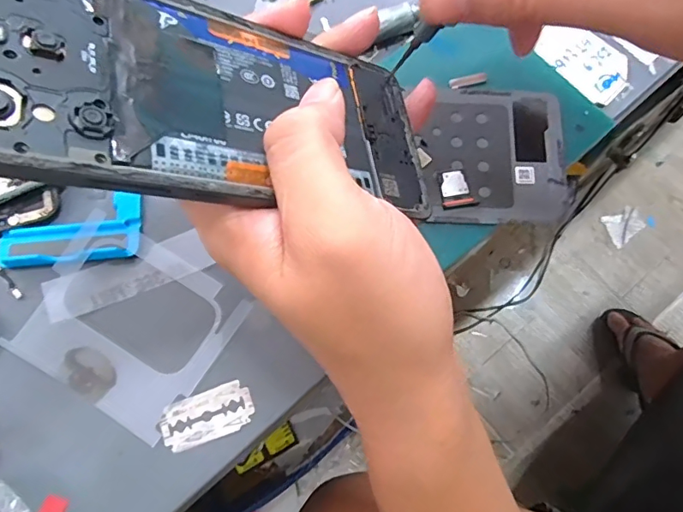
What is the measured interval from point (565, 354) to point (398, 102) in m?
0.849

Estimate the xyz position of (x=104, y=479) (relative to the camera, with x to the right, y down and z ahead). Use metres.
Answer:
(-0.106, 0.100, 0.224)

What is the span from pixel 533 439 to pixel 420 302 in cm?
86.9

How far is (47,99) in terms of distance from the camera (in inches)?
5.23

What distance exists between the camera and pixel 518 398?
2.991 feet

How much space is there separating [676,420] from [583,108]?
45.8 cm

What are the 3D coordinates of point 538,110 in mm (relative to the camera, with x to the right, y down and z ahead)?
(102, -75, 254)

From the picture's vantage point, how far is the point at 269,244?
0.510ft

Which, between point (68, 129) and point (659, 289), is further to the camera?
point (659, 289)

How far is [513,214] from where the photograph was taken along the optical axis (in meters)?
0.238

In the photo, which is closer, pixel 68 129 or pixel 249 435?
pixel 68 129

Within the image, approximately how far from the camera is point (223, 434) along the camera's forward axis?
0.748 ft

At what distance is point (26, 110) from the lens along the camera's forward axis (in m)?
0.129

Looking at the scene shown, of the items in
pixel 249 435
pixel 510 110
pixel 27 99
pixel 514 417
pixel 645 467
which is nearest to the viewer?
pixel 27 99

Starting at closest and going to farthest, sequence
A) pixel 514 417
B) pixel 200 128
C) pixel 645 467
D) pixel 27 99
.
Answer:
pixel 27 99 → pixel 200 128 → pixel 645 467 → pixel 514 417

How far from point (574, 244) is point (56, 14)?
1005mm

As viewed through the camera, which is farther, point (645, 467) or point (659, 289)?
point (659, 289)

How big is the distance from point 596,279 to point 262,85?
0.955 m

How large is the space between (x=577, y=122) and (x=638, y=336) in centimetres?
71.3

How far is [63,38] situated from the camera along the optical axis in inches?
5.58

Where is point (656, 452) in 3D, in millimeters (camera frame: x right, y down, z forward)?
(348, 217, 534)

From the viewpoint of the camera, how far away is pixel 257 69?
17.9 centimetres

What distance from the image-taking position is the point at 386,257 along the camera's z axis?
0.480 ft
